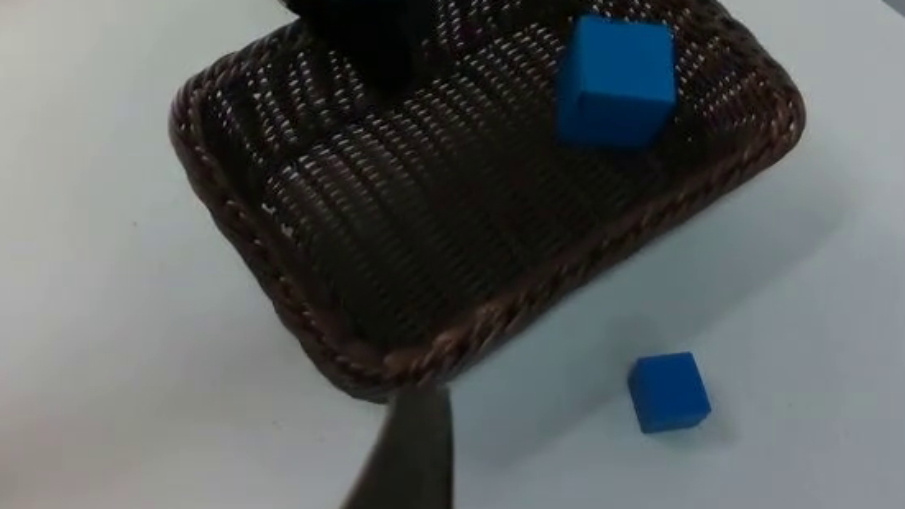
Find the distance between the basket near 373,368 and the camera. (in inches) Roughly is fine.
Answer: The basket near 373,368 sits about 17 in away.
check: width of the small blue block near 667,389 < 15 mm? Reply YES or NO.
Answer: NO
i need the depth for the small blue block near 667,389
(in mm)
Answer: 480 mm.
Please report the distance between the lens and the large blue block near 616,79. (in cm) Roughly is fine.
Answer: Around 53 cm.
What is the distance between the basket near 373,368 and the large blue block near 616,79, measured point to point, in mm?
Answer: It comes to 206 mm.
